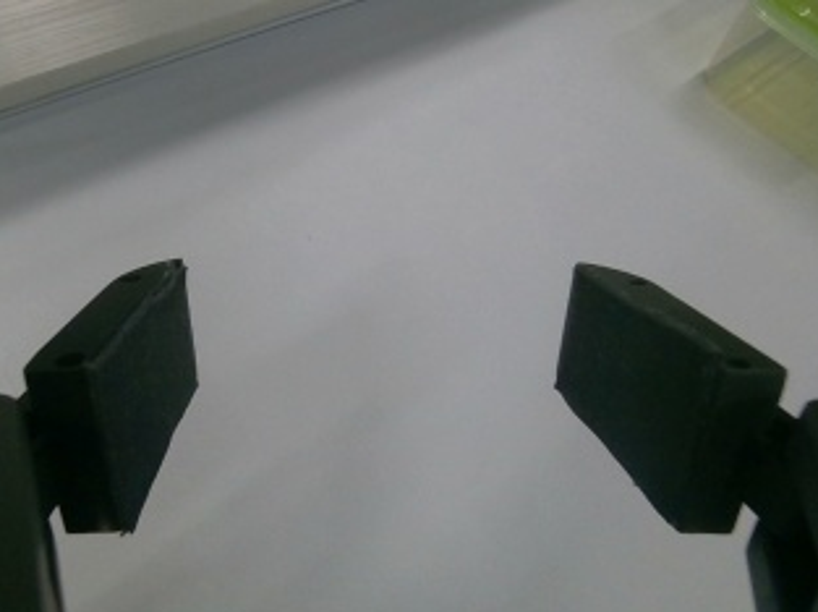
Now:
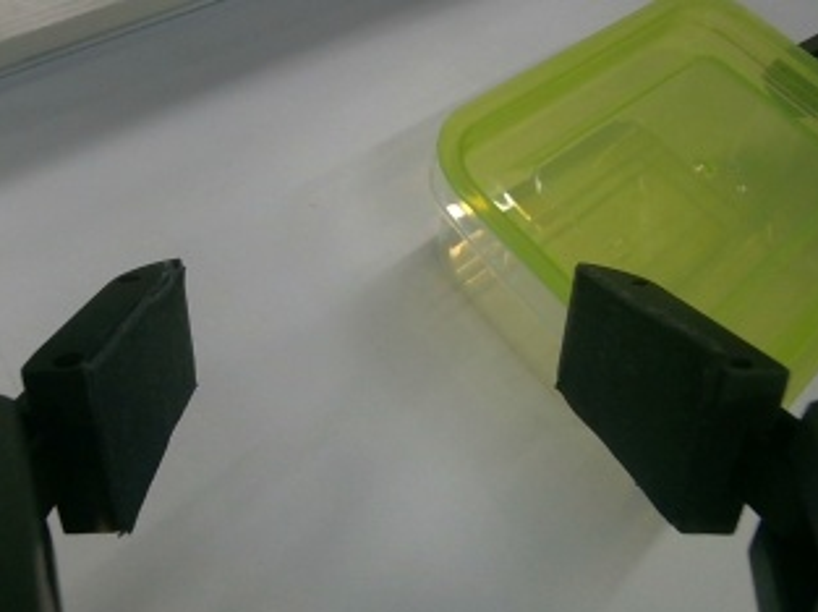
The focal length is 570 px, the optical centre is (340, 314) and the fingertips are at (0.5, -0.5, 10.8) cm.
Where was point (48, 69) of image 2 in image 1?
[64, 105]
